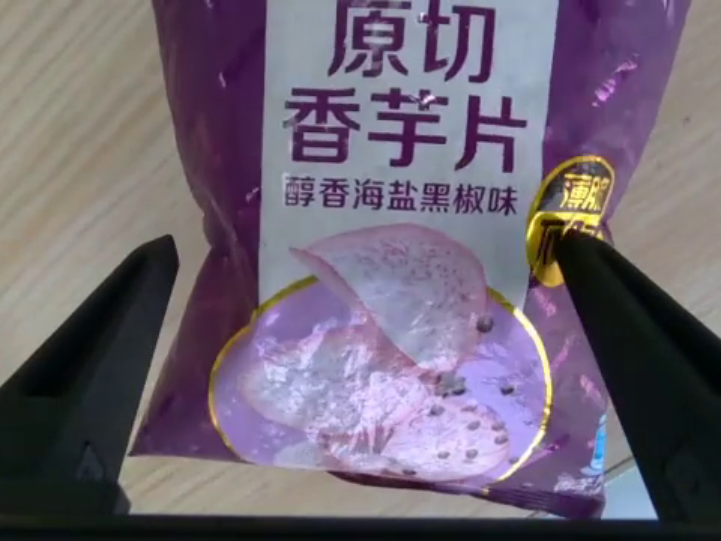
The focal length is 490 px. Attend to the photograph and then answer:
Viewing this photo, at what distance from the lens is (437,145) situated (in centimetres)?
10.8

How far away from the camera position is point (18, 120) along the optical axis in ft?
0.604

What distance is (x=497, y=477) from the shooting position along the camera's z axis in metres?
0.142

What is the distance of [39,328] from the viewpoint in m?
0.198

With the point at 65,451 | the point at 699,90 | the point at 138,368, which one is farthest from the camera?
the point at 699,90

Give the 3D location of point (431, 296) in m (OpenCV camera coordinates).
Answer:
(0.016, 0.006, 0.115)

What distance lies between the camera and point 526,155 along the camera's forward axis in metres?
0.109

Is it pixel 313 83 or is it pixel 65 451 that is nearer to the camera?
pixel 65 451

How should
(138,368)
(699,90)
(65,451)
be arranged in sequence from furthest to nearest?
(699,90), (138,368), (65,451)

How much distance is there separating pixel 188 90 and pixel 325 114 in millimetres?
34

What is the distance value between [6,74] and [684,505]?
241 millimetres

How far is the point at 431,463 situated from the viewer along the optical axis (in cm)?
13.8

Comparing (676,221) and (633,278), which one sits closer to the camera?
(633,278)

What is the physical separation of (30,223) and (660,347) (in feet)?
0.702

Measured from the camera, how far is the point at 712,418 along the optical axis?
7.3cm

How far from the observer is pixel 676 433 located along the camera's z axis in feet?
0.264

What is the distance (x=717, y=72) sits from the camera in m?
0.177

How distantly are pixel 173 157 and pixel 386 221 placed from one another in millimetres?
112

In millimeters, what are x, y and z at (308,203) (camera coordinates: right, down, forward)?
(-12, -15, 110)

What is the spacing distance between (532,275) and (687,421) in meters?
0.048

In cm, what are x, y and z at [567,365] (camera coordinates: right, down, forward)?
(5.3, 2.5, 13.0)

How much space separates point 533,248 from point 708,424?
0.052 metres

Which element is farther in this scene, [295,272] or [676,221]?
[676,221]
